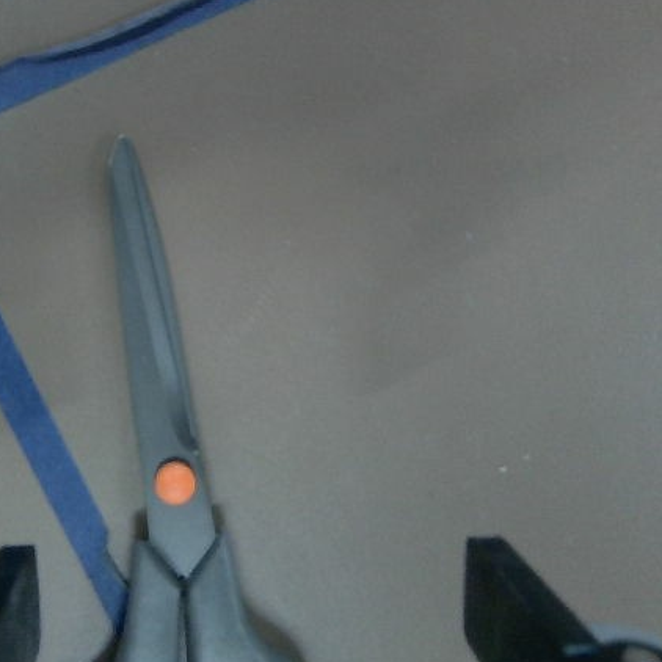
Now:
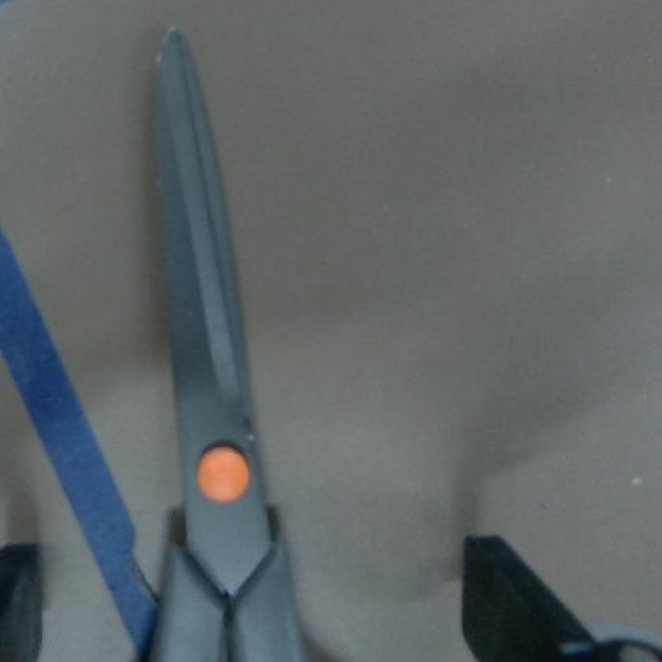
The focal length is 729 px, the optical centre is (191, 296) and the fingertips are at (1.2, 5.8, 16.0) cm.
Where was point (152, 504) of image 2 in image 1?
[121, 509]
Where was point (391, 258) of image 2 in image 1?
[304, 305]
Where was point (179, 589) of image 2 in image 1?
[144, 574]
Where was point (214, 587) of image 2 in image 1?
[172, 571]
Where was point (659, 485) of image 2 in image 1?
[522, 472]
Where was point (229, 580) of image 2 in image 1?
[184, 565]
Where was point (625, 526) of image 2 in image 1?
[496, 505]
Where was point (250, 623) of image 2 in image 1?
[201, 598]
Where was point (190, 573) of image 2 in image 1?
[153, 561]
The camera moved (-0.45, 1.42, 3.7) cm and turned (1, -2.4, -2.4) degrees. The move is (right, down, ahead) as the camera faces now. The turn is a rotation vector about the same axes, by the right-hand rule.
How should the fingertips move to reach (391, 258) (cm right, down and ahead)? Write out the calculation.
Same point in image 1: (304, 305)
Lens distortion: small
Without the rotation = (304, 305) rotated by (-1, 2.4, 2.4) degrees = (335, 323)
Parallax in y = 323 - 258 = 65 px
Pixels from centre = 323 - 296 = 27 px
Depth = (focal length * move down - pixels from centre * move ahead) / parallax = (729 * 1.42 - 27 * 3.7) / 65 = (1035.18 - 99.9) / 65 = 935.28 / 65 = 14.4 cm
Right of the camera = (x - centre x) * depth / focal length = (391 - 191) * 14.4 / 729 = 4.0 cm
Down from the camera = (y - centre y) * depth / focal length = (258 - 296) * 14.4 / 729 = -0.8 cm
From the fingertips = (right, down, depth) - fingertips = (4.0, -0.8, 14.4) - (1.2, 5.8, 16.0) = (2.8, -6.6, -1.6) cm
Between the fingers? no
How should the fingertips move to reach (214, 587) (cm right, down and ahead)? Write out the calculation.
Same point in image 1: (172, 571)
Lens distortion: small
Without the rotation = (172, 571) rotated by (-1, 2.4, 2.4) degrees = (191, 585)
Parallax in x = 191 - 214 = -23 px
Pixels from centre = 191 - 191 = 0 px
Depth = (focal length * move right - pixels from centre * move ahead) / parallax = (729 * (-0.45) - 0 * 3.7) / (-23) = (-328.05 - 0) / (-23) = -328.05 / (-23) = 14.3 cm
Right of the camera = (x - centre x) * depth / focal length = (214 - 191) * 14.3 / 729 = 0.5 cm
Down from the camera = (y - centre y) * depth / focal length = (587 - 296) * 14.3 / 729 = 5.7 cm
From the fingertips = (right, down, depth) - fingertips = (0.5, 5.7, 14.3) - (1.2, 5.8, 16.0) = (-0.7, -0.1, -1.7) cm
Between the fingers? yes
